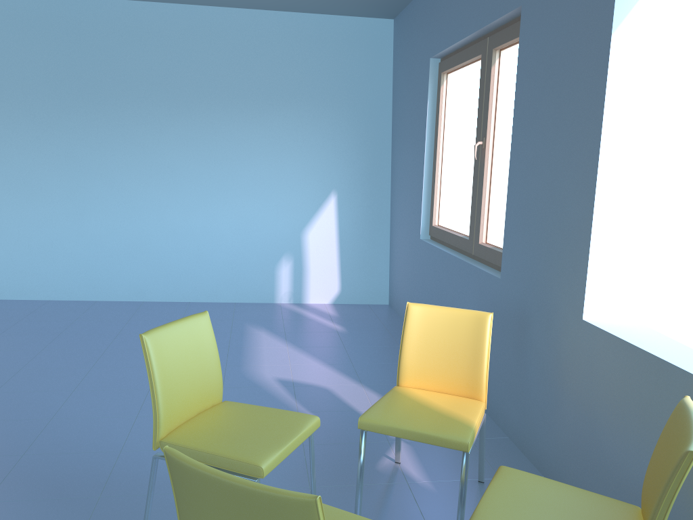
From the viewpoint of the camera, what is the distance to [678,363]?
5.64 ft

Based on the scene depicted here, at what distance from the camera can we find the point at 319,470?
8.05ft

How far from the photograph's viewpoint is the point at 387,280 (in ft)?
17.6

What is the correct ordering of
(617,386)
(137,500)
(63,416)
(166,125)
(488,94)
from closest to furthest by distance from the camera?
(617,386) → (137,500) → (63,416) → (488,94) → (166,125)

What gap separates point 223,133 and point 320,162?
860 millimetres

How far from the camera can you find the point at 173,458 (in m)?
1.13

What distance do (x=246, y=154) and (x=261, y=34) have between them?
3.38 ft

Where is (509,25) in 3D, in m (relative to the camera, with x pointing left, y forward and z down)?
(-0.82, 3.04, -1.19)

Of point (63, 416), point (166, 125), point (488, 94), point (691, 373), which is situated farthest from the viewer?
point (166, 125)

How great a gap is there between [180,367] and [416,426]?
81cm

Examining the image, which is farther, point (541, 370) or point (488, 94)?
point (488, 94)

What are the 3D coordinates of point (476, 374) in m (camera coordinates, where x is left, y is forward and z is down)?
(-0.49, 2.28, 0.43)

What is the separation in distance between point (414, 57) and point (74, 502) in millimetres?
3728

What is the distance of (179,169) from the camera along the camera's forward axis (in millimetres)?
5065

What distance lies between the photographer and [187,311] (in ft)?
16.0

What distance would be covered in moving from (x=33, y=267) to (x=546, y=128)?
14.2ft

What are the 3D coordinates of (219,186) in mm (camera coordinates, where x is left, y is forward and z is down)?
(1082, 5119, -626)

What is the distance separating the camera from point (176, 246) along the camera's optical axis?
5113 mm

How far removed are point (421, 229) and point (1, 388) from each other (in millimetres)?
2800

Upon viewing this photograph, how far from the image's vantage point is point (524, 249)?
8.77 feet

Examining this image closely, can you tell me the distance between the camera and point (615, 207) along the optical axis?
2136 mm

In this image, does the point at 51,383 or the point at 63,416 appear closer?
the point at 63,416

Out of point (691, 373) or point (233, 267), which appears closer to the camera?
point (691, 373)
